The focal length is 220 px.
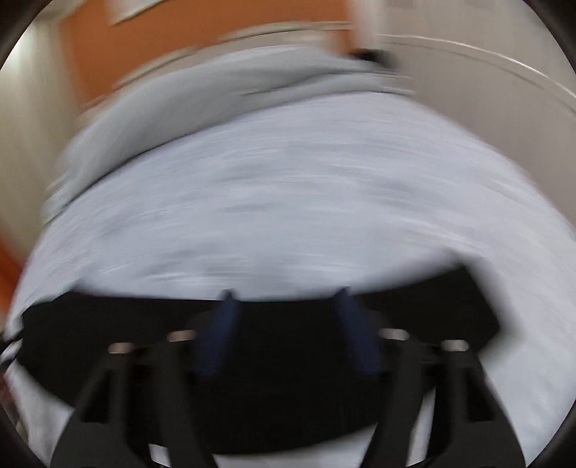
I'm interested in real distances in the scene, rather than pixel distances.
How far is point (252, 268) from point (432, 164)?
1.247 feet

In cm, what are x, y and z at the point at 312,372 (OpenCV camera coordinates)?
(2.4, 12.6, 17.3)

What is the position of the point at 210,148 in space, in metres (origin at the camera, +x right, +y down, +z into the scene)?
(-0.209, -0.238, 0.558)

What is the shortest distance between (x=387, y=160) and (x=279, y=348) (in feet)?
1.201

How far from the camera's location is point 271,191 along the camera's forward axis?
367mm

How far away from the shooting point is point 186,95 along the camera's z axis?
1.961 ft

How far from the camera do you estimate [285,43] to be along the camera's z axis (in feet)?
3.520

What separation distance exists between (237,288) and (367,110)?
2.057 ft

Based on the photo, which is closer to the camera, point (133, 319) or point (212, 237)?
point (133, 319)

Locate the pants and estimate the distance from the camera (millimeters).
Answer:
[450,306], 183 millimeters

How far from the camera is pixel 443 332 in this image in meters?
0.168

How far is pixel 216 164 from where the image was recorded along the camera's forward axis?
18.86 inches

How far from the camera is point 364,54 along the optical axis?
1256 millimetres

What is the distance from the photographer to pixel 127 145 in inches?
24.49

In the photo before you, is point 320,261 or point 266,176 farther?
point 266,176

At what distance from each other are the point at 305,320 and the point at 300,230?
126 millimetres

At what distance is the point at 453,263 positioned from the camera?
0.704 ft

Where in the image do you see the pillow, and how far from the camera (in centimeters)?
(180, 97), 59.3 centimeters

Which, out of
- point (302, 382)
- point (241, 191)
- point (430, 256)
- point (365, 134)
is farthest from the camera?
point (365, 134)
